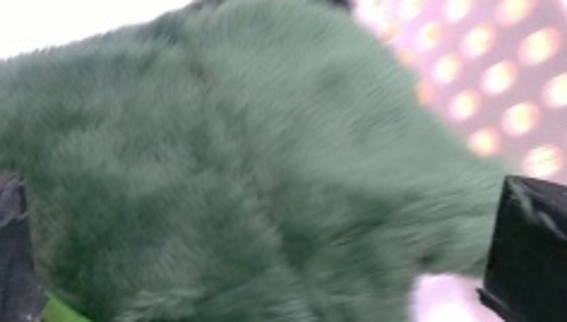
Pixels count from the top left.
### How far do you reckon the spot at 82,157 is from the spot at 142,66? Use millimeters.
24 mm

### How far do you reckon the spot at 44,263 is from the spot at 198,265? Use millimeters.
28 mm

### How far do you reckon the spot at 279,193 is from the spot at 203,116? Use millimeters.
23 mm

### Would you say the spot at 82,157 lies more than 200 mm from where the camera is?
no

### Work out whether the spot at 142,66 or the spot at 44,263 is the more distant one.
the spot at 142,66

